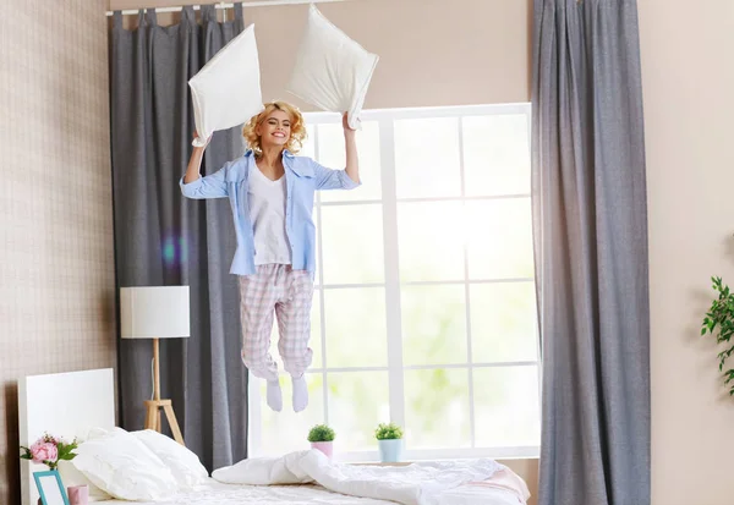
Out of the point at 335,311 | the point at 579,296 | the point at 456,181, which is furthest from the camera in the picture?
the point at 335,311

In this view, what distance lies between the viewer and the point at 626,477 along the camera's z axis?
5.35 meters

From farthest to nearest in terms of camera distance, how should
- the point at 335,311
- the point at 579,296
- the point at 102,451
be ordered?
the point at 335,311
the point at 579,296
the point at 102,451

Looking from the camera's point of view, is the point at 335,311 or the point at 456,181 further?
the point at 335,311

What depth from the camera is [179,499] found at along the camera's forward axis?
13.7 feet

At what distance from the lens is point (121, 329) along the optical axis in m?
5.37

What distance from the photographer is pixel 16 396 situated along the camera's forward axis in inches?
178

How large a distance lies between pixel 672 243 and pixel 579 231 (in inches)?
22.9

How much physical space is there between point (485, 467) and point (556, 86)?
236 centimetres

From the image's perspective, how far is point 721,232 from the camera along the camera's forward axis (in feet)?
18.2

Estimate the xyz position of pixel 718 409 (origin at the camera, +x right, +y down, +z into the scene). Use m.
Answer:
(1.99, 0.89, 5.50)

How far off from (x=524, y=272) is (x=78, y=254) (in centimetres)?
448

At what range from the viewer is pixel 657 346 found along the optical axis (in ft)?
18.1

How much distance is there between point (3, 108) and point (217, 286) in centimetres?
156

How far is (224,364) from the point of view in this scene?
219 inches

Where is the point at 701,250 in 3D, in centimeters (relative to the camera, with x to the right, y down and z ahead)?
(192, -1, 555)

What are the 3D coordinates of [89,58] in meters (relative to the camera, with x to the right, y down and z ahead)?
(-1.59, -1.12, 5.58)

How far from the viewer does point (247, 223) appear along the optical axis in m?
4.43

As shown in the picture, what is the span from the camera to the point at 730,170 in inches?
219

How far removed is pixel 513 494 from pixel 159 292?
2.25 meters

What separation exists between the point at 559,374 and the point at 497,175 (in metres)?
4.53

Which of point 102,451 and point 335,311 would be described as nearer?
point 102,451
